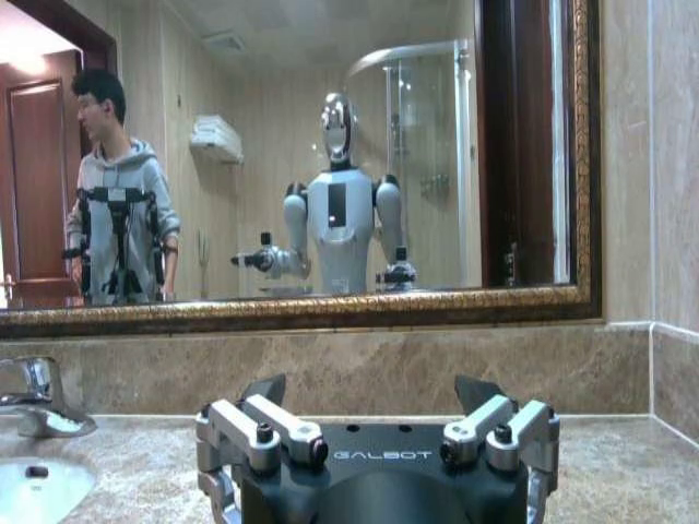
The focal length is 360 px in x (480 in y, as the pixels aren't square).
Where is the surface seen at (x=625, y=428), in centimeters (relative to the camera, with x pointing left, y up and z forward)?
(-45.3, -19.9, 58.8)

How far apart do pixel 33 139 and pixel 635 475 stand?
3.022m

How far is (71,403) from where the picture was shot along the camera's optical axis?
2.543 ft

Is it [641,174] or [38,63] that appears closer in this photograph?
[641,174]

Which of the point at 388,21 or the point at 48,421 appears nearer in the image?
the point at 48,421

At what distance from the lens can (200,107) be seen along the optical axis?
2718mm

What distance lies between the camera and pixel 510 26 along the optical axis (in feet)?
5.342

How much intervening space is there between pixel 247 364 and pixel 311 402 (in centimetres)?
14.3

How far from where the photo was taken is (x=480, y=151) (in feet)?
5.789

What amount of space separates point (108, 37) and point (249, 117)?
1.195m

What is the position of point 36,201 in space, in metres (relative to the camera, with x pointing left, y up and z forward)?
(1.945, 0.310, 2.185)

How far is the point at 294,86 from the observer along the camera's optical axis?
3.227m

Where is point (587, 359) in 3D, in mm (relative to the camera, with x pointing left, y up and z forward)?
(-422, -123, 638)

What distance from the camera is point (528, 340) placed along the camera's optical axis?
65.0 cm

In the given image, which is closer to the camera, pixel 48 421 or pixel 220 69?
pixel 48 421

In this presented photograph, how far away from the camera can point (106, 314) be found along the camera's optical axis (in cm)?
73.9

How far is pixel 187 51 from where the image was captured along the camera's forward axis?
258.2cm

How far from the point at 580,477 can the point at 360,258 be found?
1.111 m

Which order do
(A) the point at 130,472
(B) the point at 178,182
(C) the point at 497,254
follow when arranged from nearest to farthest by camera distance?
(A) the point at 130,472 < (C) the point at 497,254 < (B) the point at 178,182

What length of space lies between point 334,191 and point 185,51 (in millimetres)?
1803

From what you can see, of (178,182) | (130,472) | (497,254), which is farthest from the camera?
(178,182)

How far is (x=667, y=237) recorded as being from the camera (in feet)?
1.954

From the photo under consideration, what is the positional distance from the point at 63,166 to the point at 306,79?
6.200ft
